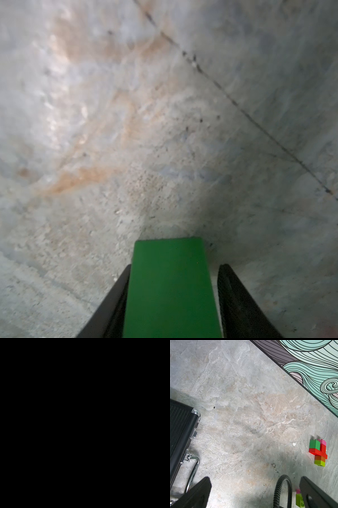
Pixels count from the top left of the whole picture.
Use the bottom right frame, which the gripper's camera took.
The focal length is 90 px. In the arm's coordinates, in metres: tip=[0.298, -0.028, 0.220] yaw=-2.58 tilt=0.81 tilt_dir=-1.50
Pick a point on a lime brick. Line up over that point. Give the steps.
Lime brick: at (299, 499)
Spot straight below the gripper: (224, 459)
Gap right in the picture ≈ 0.254 m
Gap up in the picture ≈ -0.136 m
Picture right, in the arm's axes = (cos(yaw), sin(yaw)) = (cos(-2.58), sin(-2.58)) = (-0.846, -0.533)
Picture up, in the arm's axes = (-sin(yaw), cos(yaw)) = (0.533, -0.846)
Move = gap right · picture right + gap up · picture up = 0.254 · (-0.846, -0.533) + (-0.136) · (0.533, -0.846) = (-0.287, -0.020) m
Target = tip + move = (0.298, -0.028) + (-0.287, -0.020) = (0.011, -0.048) m
Distance to move = √((-0.287)² + (-0.020)²) = 0.288 m
Already lined up (within 0.02 m)? 0.288 ≥ 0.02, so no
